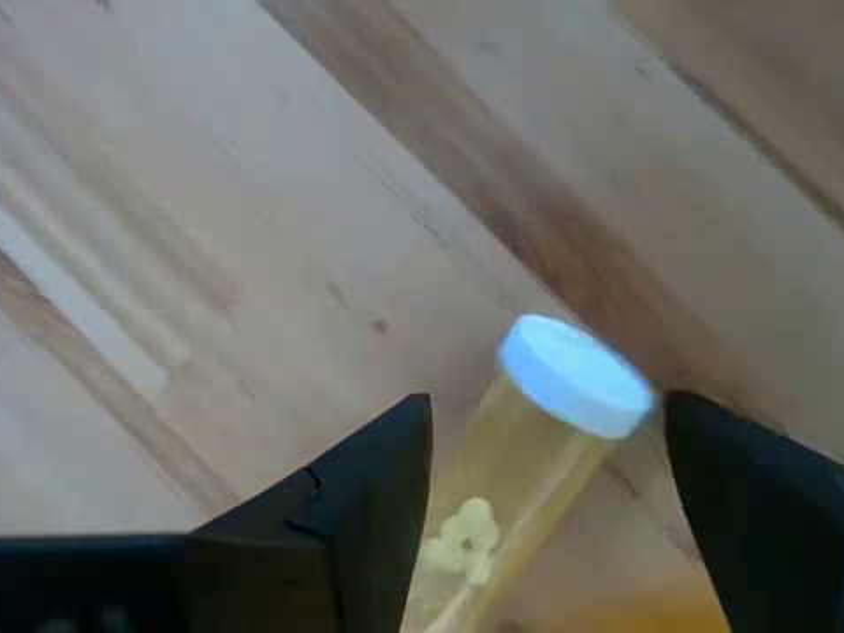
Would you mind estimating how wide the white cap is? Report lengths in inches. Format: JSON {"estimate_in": 0.6}
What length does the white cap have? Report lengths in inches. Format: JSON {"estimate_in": 1.1}
